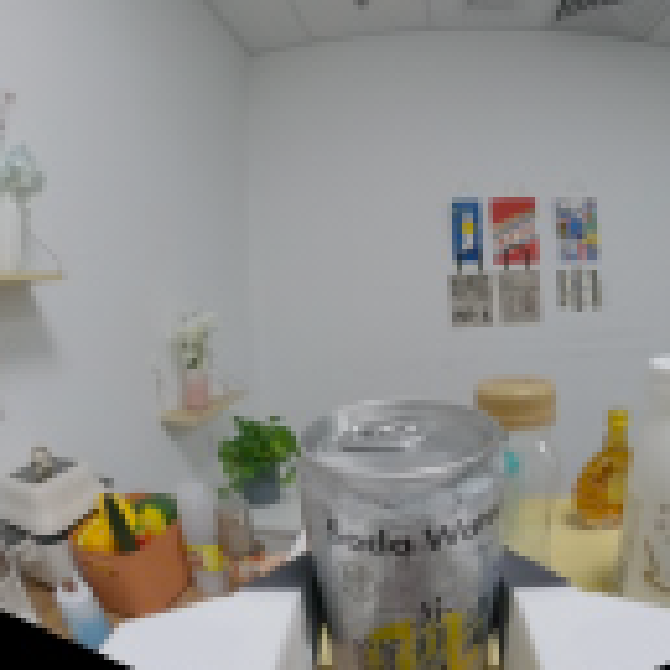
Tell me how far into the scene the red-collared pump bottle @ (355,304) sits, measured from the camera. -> This photo doesn't show any red-collared pump bottle.
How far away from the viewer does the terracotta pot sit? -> About 0.607 m.
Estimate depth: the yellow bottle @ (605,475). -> About 0.283 m.
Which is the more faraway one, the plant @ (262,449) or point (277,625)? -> The plant @ (262,449).
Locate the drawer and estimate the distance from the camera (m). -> I don't see the drawer anywhere in the frame.
